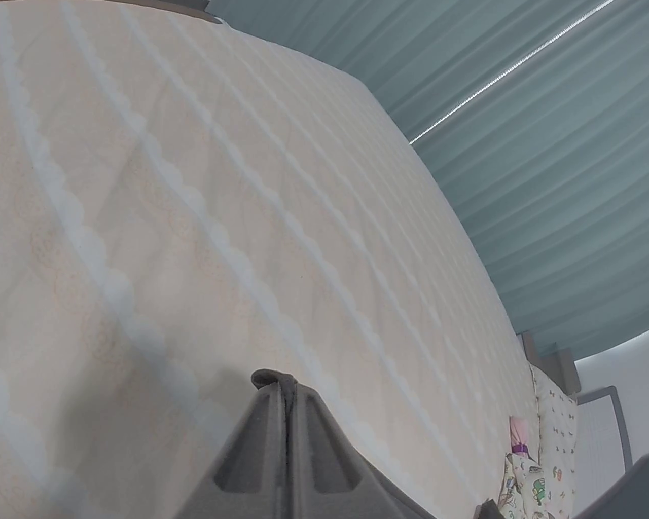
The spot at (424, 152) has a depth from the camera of 1.256 metres.
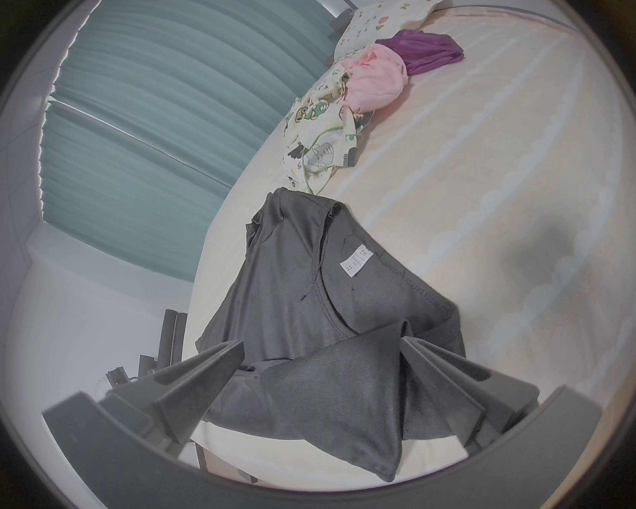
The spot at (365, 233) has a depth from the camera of 0.179 metres.
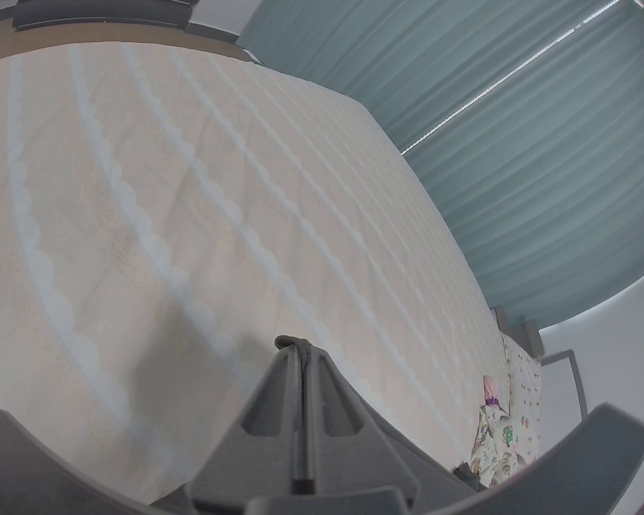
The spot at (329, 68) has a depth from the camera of 1.160 metres.
